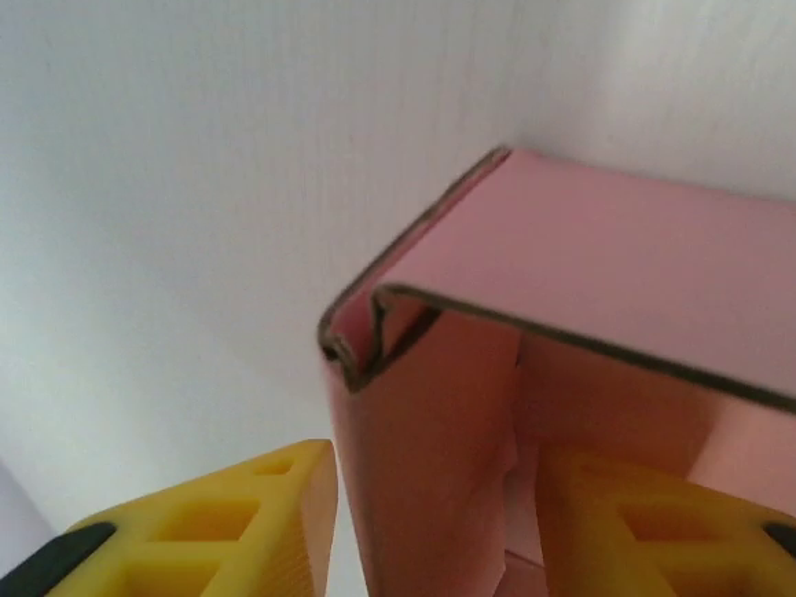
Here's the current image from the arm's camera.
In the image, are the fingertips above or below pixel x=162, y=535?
Above.

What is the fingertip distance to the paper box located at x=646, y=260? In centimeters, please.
About 5.7 cm.

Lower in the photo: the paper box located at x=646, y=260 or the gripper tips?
The gripper tips.

